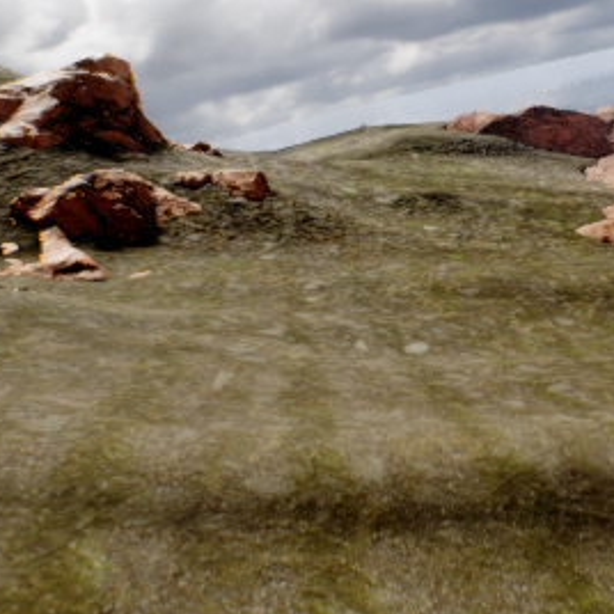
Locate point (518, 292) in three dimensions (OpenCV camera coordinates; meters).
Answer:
(9.75, -0.72, 32.41)

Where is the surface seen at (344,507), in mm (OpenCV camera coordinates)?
(685, 2903, 11566)

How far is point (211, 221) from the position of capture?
39.3 meters

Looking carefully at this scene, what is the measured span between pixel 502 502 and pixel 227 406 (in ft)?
18.7

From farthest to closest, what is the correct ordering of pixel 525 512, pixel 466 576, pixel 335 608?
1. pixel 525 512
2. pixel 466 576
3. pixel 335 608

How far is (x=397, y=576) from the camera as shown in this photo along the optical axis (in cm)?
1031

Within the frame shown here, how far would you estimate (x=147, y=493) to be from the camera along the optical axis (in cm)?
1134

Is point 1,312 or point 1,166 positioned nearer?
point 1,312

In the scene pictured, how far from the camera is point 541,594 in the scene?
33.8 feet

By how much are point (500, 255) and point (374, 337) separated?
16771 mm

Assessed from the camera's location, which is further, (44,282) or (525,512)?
(44,282)

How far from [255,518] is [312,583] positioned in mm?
1388

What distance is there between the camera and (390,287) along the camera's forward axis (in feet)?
106

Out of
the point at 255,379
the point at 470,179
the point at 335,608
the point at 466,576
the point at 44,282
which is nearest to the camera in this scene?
the point at 335,608

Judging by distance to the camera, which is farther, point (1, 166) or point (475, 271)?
point (1, 166)

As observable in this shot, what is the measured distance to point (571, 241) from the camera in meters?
45.9

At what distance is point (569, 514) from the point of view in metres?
11.8

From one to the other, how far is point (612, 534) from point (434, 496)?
2.88 metres

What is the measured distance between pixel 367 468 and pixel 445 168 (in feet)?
211

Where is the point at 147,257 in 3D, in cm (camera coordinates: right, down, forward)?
(-686, -250, 3521)

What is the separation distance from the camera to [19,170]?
40380 mm

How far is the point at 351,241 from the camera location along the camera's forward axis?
39.7 metres

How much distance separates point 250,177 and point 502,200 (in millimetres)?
22575
